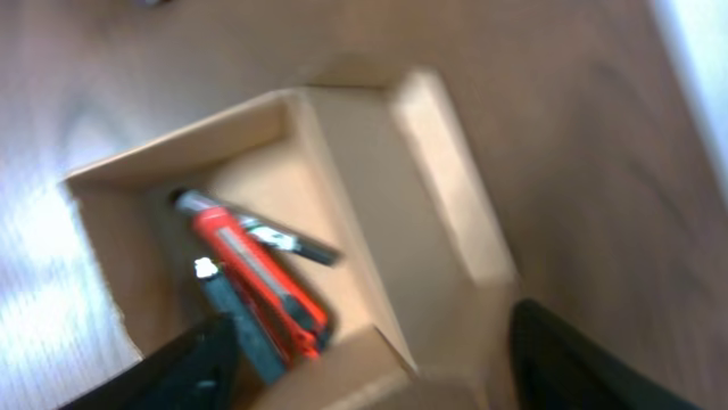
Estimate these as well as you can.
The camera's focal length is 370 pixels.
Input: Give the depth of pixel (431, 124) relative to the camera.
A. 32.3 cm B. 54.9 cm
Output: A. 32.3 cm
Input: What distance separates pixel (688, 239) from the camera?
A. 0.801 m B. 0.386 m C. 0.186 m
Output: B. 0.386 m
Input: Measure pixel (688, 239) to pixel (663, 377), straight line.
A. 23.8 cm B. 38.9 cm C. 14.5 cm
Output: C. 14.5 cm
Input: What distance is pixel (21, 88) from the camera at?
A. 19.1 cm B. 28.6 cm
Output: B. 28.6 cm
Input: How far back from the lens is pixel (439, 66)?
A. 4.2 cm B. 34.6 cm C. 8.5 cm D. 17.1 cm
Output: B. 34.6 cm
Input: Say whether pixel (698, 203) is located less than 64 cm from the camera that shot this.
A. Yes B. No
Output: A. Yes
